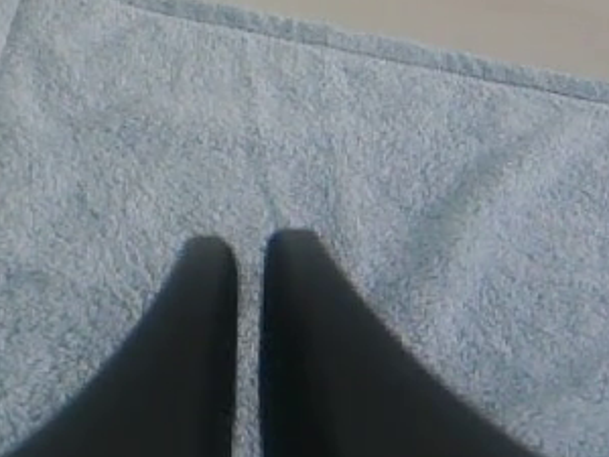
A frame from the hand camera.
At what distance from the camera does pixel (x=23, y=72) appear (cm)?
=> 42.4 cm
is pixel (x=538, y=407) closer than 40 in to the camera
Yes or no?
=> yes
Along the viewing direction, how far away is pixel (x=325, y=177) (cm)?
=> 43.5 cm
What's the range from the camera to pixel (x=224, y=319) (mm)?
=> 97 mm
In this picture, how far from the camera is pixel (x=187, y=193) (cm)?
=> 40.0 cm
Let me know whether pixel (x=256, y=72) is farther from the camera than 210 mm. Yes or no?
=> yes
